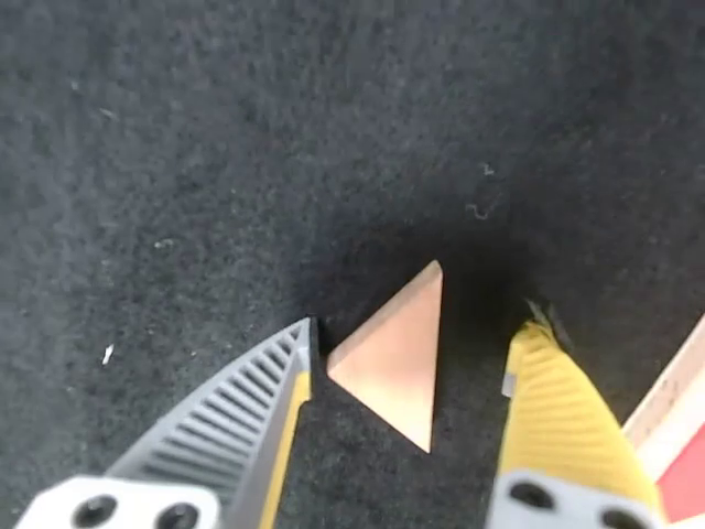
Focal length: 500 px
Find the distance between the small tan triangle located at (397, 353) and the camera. 4.4 inches
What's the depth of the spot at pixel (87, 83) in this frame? 3.4 inches
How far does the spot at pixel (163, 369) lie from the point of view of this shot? 4.4 inches
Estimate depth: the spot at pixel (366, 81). 3.6 inches
